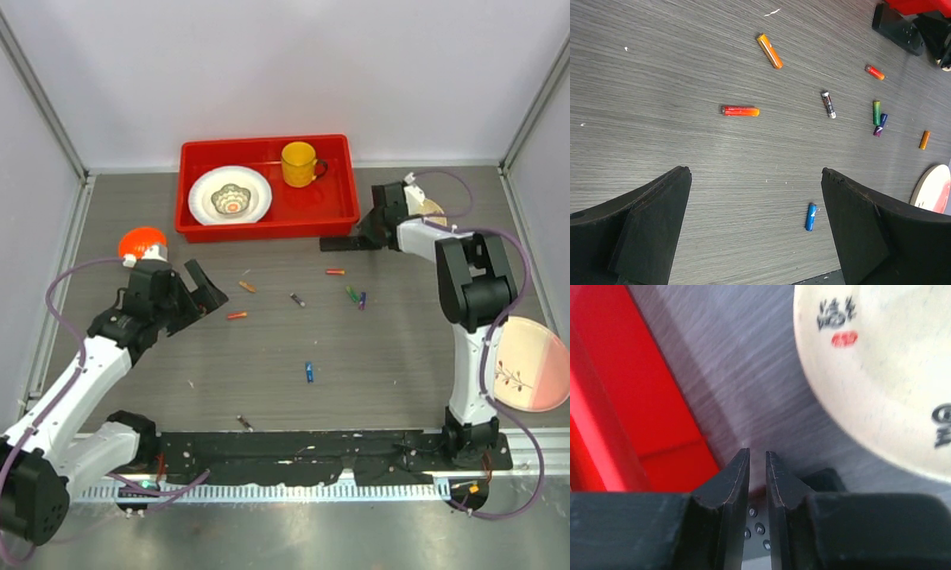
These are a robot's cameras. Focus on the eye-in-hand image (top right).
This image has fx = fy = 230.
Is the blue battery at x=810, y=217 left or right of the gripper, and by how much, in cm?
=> right: 8.0cm
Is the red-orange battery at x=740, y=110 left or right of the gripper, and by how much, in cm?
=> left: 1.8cm
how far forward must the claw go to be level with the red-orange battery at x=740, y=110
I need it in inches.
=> 4.3in
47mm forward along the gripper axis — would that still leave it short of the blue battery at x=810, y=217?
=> yes
